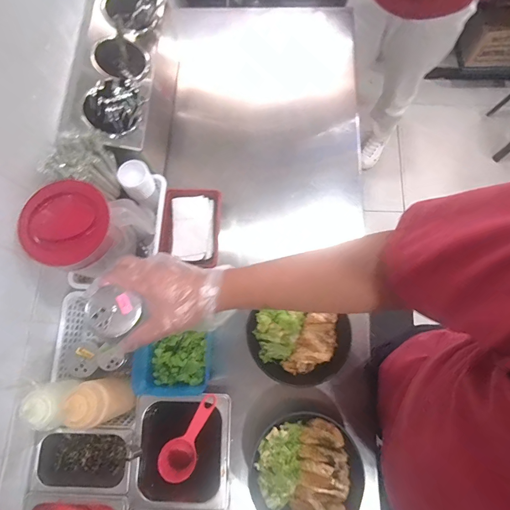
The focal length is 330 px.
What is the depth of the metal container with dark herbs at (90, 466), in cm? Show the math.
Opposite edges: (34, 454), (133, 459)
True size ≈ 17.3 cm
Size in pixels = √((133 − 34)² + (459 − 454)²) = 99 px
Distance from the camera = focal length × true size / size in pixels = 330 × 17.3 / 99 = 57.7 cm
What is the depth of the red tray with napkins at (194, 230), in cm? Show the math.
Opposite edges: (199, 189), (199, 266)
True size ≈ 16.4 cm
Size in pixels = 266 − 189 = 77 px
Distance from the camera = focal length × true size / size in pixels = 330 × 16.4 / 77 = 70.3 cm
